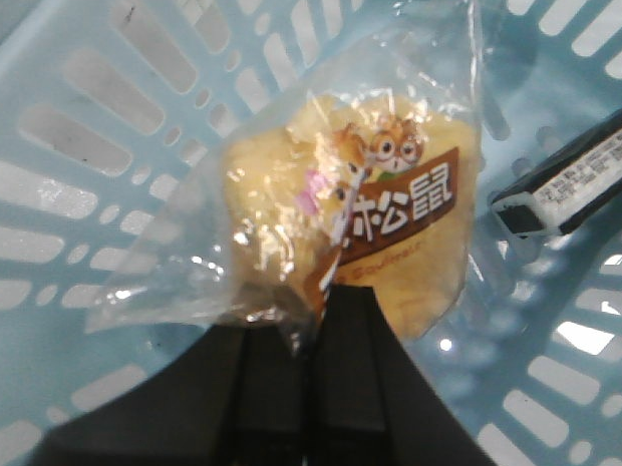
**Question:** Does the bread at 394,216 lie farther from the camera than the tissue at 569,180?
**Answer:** no

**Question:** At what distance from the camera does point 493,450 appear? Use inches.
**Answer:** 8.3 in

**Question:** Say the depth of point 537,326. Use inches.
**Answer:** 9.5 in

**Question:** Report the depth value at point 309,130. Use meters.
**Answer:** 0.125 m

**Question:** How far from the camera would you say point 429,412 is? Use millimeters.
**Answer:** 76 mm

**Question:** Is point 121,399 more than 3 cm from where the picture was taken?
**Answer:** yes

